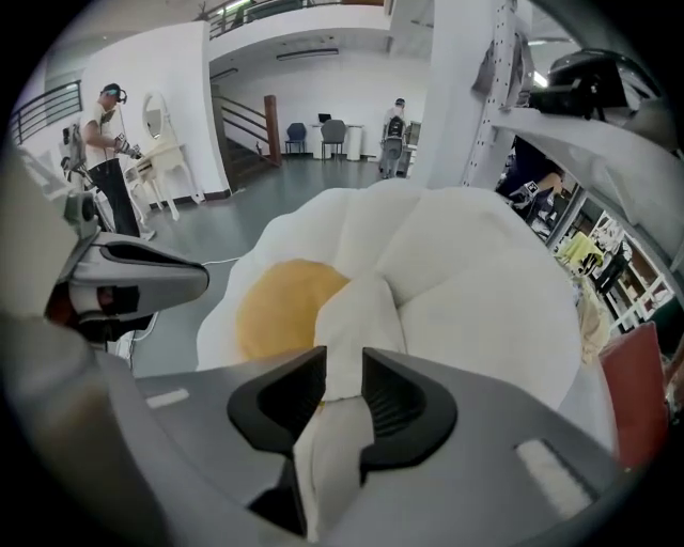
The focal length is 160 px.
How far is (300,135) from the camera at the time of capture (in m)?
2.751

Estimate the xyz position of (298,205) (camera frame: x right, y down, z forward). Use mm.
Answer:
(-428, -572, 1359)

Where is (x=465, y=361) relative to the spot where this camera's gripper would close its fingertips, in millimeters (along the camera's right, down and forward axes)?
(149, 57, 47)

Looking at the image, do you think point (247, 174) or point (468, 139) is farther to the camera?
point (247, 174)

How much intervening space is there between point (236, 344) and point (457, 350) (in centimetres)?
45.1

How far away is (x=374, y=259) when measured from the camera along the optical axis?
43.6 cm

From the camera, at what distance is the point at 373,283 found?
0.317 m

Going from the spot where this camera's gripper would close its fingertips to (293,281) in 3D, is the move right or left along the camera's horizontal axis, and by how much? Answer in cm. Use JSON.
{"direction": "left", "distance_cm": 15.4}

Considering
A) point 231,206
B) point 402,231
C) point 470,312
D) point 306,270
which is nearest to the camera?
point 470,312

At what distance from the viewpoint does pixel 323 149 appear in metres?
2.706

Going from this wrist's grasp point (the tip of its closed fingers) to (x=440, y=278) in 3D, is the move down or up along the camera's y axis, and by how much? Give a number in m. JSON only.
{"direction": "up", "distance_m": 0.038}

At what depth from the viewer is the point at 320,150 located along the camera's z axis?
2795mm

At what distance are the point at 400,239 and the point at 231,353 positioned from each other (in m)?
0.494

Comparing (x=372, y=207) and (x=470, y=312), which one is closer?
(x=470, y=312)

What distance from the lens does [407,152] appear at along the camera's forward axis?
2644 millimetres

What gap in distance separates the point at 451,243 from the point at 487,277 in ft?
0.285

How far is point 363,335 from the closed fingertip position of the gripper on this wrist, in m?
0.142

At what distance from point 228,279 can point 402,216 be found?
0.858 meters

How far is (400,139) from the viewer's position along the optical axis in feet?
7.348

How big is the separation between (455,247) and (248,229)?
49.88 inches

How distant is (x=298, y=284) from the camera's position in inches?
18.49

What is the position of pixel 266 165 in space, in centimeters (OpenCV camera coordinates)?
(-132.5, -173.5, 225.1)

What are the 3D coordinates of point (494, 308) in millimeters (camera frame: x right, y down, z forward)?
(184, 48, 158)

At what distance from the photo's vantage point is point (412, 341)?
22.9cm

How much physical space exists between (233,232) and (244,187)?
3.643 feet

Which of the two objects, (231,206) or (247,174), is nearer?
(231,206)

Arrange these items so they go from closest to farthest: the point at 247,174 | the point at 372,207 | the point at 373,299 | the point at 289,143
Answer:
1. the point at 373,299
2. the point at 372,207
3. the point at 247,174
4. the point at 289,143
